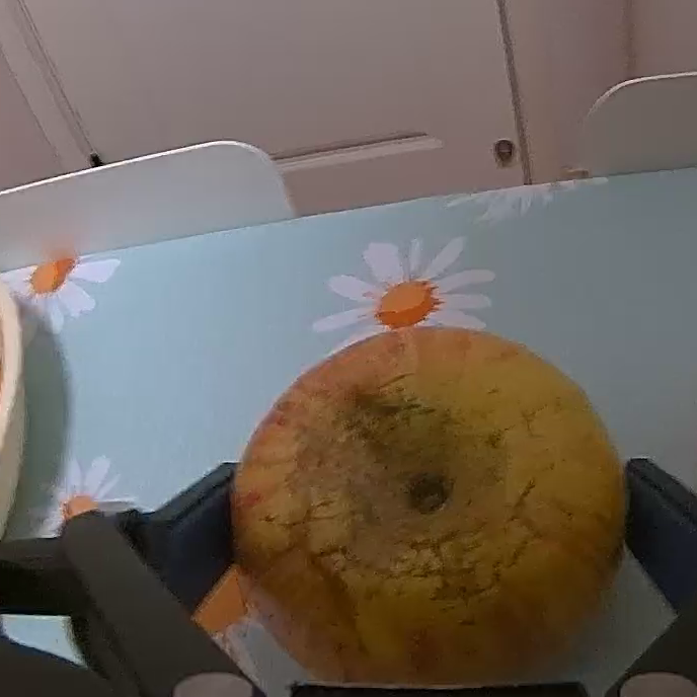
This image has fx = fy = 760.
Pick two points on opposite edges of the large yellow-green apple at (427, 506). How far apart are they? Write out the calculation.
True size ≈ 6.5 cm
Edge pixels: (233, 506), (624, 506)
Size in the image = 624 - 233 = 391 px
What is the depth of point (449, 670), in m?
0.107
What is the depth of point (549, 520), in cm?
11.2
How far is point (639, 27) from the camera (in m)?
1.022
